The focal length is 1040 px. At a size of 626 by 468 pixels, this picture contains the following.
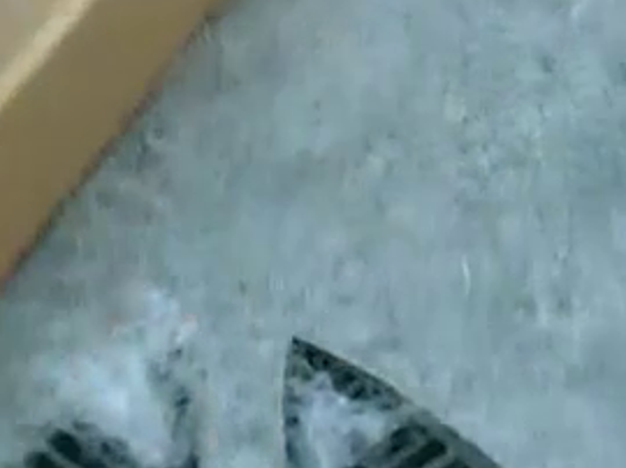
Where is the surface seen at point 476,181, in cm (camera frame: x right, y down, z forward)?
(3.3, -1.1, 21.3)

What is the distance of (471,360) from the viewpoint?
0.638 feet

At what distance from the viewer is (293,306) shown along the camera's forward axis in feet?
0.672

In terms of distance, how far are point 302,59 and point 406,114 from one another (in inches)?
1.14

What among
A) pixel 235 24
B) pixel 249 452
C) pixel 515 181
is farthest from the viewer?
pixel 235 24

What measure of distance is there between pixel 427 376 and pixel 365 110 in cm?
6.2

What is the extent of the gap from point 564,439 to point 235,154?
89mm

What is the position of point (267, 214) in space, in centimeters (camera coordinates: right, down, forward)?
(-0.9, -0.4, 21.6)

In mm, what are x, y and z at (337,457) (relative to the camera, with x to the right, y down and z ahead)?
(2, 23, 108)

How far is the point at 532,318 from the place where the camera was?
197 millimetres

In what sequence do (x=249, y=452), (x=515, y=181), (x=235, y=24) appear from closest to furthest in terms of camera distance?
(x=249, y=452), (x=515, y=181), (x=235, y=24)

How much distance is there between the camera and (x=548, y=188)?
210 millimetres

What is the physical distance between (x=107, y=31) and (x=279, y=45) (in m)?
0.044

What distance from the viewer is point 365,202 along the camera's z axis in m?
0.214

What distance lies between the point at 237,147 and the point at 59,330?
0.178 ft

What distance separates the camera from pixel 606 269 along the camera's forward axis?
200 mm

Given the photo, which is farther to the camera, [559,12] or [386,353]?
[559,12]

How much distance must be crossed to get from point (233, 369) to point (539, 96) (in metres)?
0.086

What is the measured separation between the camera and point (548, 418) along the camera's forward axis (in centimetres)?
18.7

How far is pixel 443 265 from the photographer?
0.672 ft

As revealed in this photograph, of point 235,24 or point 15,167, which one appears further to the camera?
point 235,24

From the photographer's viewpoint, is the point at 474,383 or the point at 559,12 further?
the point at 559,12

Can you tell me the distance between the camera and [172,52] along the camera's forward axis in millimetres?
236
